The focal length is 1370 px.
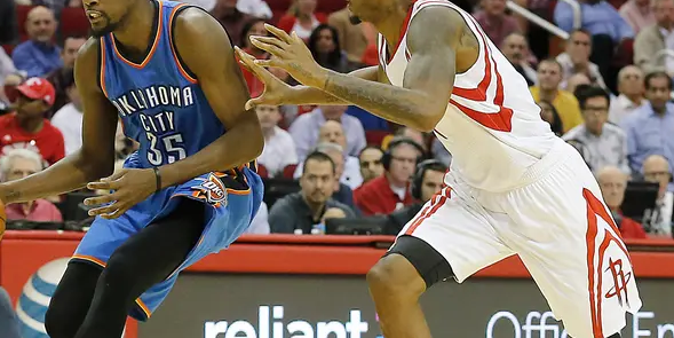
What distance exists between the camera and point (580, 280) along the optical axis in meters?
4.91

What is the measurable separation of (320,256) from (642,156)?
5.07m

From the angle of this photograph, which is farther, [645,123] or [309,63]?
[645,123]

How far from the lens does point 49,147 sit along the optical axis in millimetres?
9340

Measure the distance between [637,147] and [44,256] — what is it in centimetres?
610

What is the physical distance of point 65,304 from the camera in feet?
16.1

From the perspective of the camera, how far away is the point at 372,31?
12302 millimetres

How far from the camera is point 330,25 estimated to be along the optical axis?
11.5 m

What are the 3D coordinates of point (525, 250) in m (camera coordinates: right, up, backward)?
(0.68, -0.29, -4.95)

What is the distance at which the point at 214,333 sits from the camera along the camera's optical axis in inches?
271

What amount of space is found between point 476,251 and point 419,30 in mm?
891

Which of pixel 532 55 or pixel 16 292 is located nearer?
pixel 16 292

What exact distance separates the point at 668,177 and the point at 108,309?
6.49 meters

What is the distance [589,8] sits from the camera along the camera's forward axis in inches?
526

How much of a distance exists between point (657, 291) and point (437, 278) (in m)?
2.85

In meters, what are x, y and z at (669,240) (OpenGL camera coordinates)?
(1.82, -0.39, -7.51)

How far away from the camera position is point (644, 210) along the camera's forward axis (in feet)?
30.8

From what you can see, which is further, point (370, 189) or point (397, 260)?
point (370, 189)

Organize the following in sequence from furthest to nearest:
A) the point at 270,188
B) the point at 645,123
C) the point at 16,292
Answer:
1. the point at 645,123
2. the point at 270,188
3. the point at 16,292

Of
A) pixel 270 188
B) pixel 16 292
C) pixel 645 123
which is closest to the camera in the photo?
pixel 16 292

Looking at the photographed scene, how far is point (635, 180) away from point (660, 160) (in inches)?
16.7

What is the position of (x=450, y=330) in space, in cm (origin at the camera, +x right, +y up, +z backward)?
(59, -84, -715)

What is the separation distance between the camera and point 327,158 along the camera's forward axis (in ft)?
28.3
